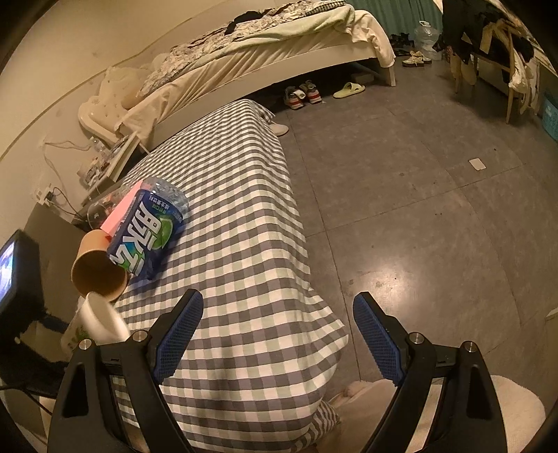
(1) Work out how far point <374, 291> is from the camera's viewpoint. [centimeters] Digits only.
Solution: 59.6
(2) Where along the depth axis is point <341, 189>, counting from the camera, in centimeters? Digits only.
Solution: 82.7
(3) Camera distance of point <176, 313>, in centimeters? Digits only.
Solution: 8.3
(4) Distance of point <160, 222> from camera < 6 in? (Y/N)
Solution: N
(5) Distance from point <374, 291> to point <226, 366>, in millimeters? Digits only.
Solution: 566
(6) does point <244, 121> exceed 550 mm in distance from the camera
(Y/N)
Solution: N
